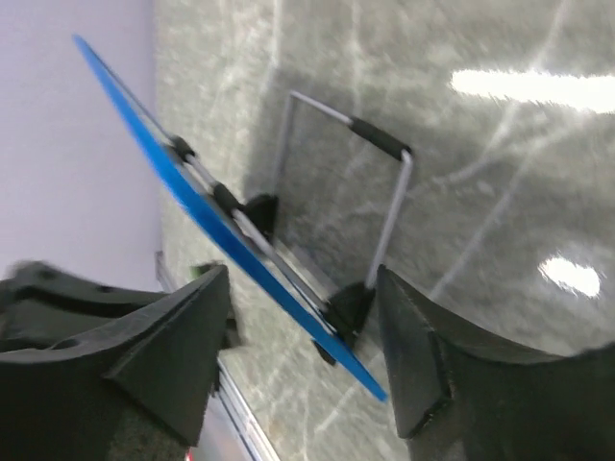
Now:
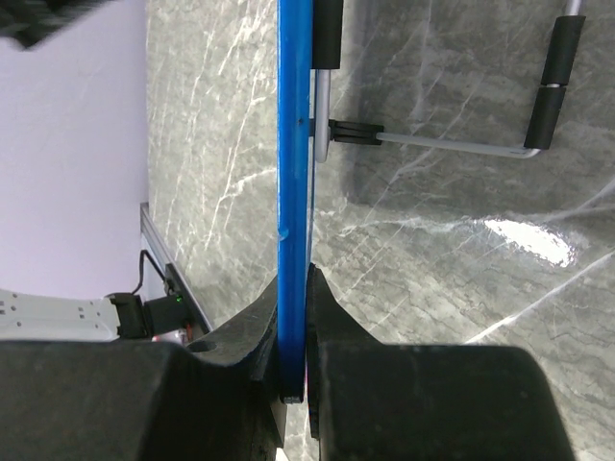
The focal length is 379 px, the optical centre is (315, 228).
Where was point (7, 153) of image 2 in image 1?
[36, 211]
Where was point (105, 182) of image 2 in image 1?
[122, 234]
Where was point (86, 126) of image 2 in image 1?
[105, 182]
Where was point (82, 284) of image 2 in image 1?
hidden
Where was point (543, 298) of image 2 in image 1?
[469, 247]
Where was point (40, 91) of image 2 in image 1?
[66, 155]
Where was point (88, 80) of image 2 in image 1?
[107, 142]
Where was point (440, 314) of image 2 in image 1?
hidden
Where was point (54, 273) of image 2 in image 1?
hidden
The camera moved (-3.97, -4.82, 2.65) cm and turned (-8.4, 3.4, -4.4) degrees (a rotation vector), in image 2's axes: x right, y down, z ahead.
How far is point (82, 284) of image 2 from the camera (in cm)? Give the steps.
Match in image 1: hidden, so can't triangulate
Estimated depth ≈ 85.5 cm
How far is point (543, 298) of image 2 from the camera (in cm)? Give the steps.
Match in image 1: (469, 247)
Lens distortion: small
Without the rotation = (469, 247) rotated by (8.4, -3.4, 4.4) degrees = (444, 202)
Parallax in x = 444 - 543 = -99 px
Pixels from centre = 444 - 315 = 129 px
Depth = (focal length · move right - pixels from centre · move ahead) / parallax = (379 · (-3.97) - 129 · 2.65) / (-99) = (-1504.63 - 341.85) / (-99) = -1846.48 / (-99) = 18.7 cm
